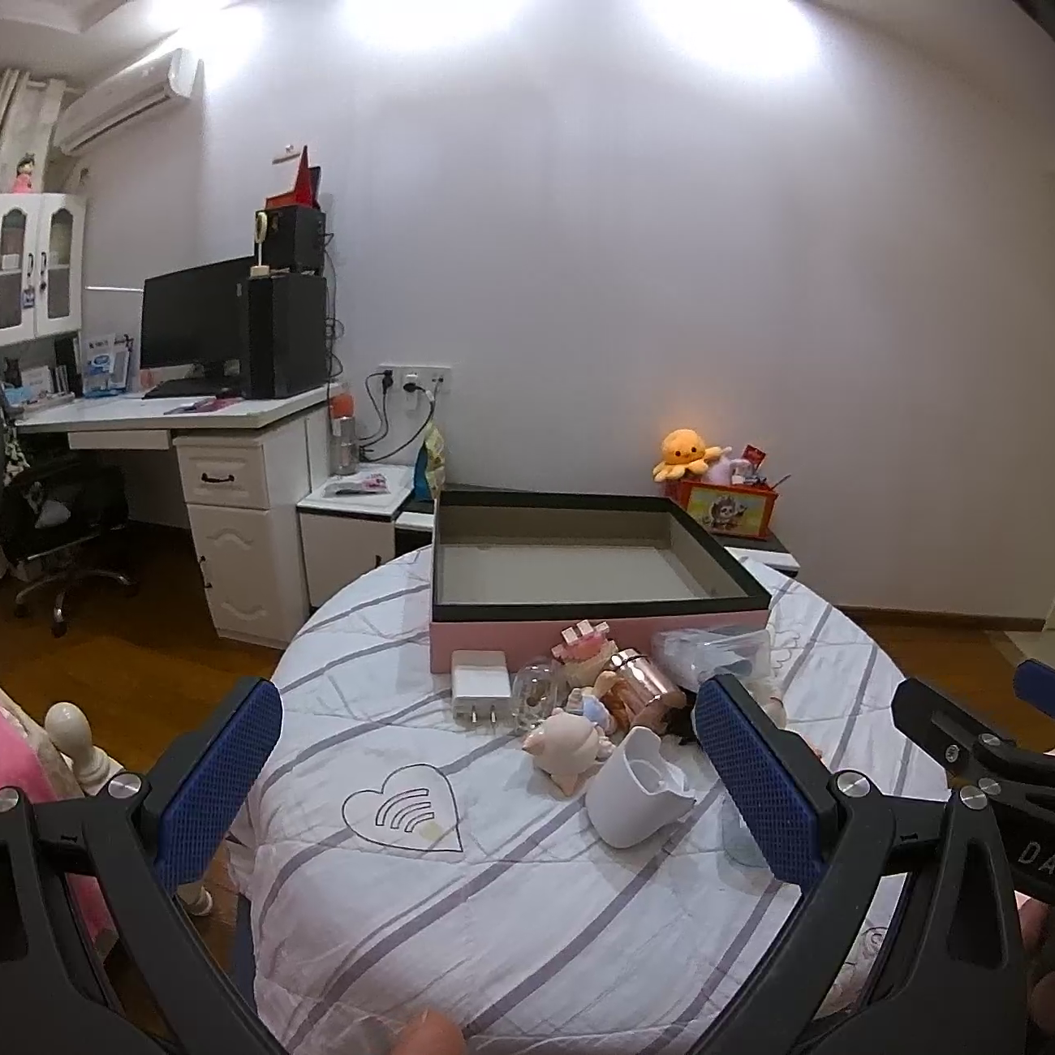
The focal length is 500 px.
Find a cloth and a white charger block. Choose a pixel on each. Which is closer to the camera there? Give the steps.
Cloth: at (407, 863), depth ≈ 21.4 cm
White charger block: at (480, 679), depth ≈ 33.1 cm
Comparison: 21.4 < 33.1
Answer: cloth
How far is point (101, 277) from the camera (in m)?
1.552
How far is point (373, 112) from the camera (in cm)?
121.5
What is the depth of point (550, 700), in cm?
31.5
